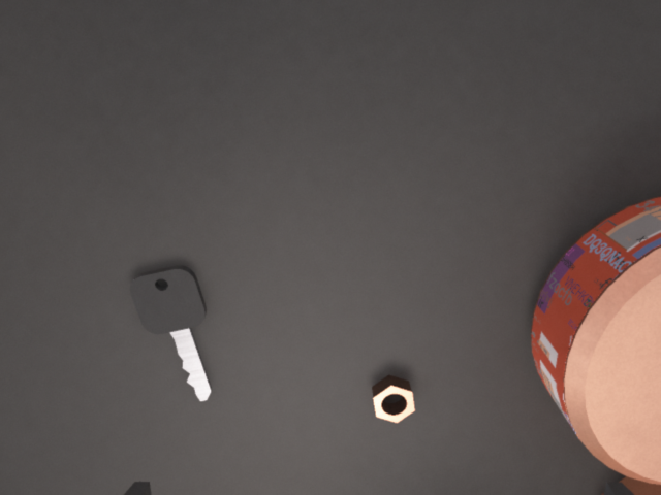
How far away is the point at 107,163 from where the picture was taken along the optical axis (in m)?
0.170

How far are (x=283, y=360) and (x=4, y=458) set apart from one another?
0.105 meters

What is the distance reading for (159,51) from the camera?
159 millimetres

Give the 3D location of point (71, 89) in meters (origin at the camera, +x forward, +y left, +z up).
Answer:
(0.162, 0.071, 0.044)

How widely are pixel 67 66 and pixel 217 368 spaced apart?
102 millimetres

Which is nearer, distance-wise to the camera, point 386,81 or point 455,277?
point 386,81

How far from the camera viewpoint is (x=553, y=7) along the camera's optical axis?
0.158 metres

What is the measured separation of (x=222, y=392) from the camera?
0.198 meters

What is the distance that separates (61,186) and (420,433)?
14.3 cm

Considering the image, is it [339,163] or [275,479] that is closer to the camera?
[339,163]

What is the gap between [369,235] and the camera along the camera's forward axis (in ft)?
0.590

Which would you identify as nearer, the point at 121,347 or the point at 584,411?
the point at 584,411

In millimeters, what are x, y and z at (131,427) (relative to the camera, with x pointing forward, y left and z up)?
(202, 68, -62)

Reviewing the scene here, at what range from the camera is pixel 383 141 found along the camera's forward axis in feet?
0.557

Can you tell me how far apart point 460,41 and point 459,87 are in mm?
12

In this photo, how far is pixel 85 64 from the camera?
160mm

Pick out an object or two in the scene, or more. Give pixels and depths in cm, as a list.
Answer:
- key (175, 316): 18.4 cm
- nut (396, 407): 19.9 cm

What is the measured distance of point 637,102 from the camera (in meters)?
0.168
